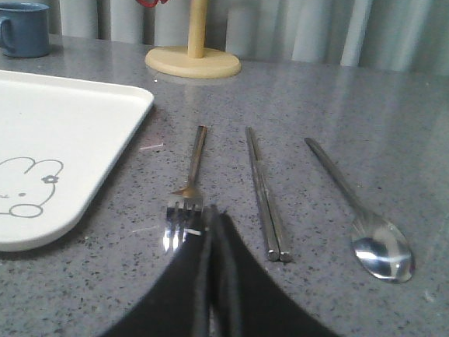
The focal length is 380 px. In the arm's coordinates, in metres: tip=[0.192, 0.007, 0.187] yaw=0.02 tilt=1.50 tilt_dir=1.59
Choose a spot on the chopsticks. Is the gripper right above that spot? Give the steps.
Chopsticks: at (266, 198)
Going straight down, the gripper lands: below the picture
Gap right in the picture ≈ 0.043 m
Gap up in the picture ≈ 0.147 m
Picture right, in the arm's axes = (cos(yaw), sin(yaw)) = (cos(0.02), sin(0.02)) = (1.000, 0.020)
Picture up, in the arm's axes = (-sin(yaw), cos(yaw)) = (-0.020, 1.000)
Move = gap right · picture right + gap up · picture up = 0.043 · (1.000, 0.020) + 0.147 · (-0.020, 1.000) = (0.040, 0.148) m
New position = tip + move = (0.192, 0.007) + (0.040, 0.148) = (0.232, 0.155) m
Length of the move = √(0.040² + 0.148²) = 0.153 m
Lined up (within 0.02 m)? 0.153 ≥ 0.02, so no
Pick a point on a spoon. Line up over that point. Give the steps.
Spoon: at (363, 212)
Going straight down, the gripper lands: below the picture
Gap right in the picture ≈ 0.112 m
Gap up in the picture ≈ 0.139 m
Picture right, in the arm's axes = (cos(yaw), sin(yaw)) = (cos(0.02), sin(0.02)) = (1.000, 0.020)
Picture up, in the arm's axes = (-sin(yaw), cos(yaw)) = (-0.020, 1.000)
Move = gap right · picture right + gap up · picture up = 0.112 · (1.000, 0.020) + 0.139 · (-0.020, 1.000) = (0.109, 0.141) m
New position = tip + move = (0.192, 0.007) + (0.109, 0.141) = (0.301, 0.148) m
Length of the move = √(0.109² + 0.141²) = 0.178 m
Lined up before moving (within 0.02 m)? 0.178 ≥ 0.02, so no
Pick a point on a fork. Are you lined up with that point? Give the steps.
Fork: at (188, 189)
Going straight down, the gripper lands: below the picture
Gap right in the picture ≈ -0.015 m
Gap up in the picture ≈ 0.146 m
Picture right, in the arm's axes = (cos(yaw), sin(yaw)) = (cos(0.02), sin(0.02)) = (1.000, 0.020)
Picture up, in the arm's axes = (-sin(yaw), cos(yaw)) = (-0.020, 1.000)
Move = gap right · picture right + gap up · picture up = -0.015 · (1.000, 0.020) + 0.146 · (-0.020, 1.000) = (-0.018, 0.146) m
New position = tip + move = (0.192, 0.007) + (-0.018, 0.146) = (0.174, 0.153) m
Length of the move = √((-0.018)² + 0.146²) = 0.147 m
Lined up (within 0.02 m)? 0.147 ≥ 0.02, so no
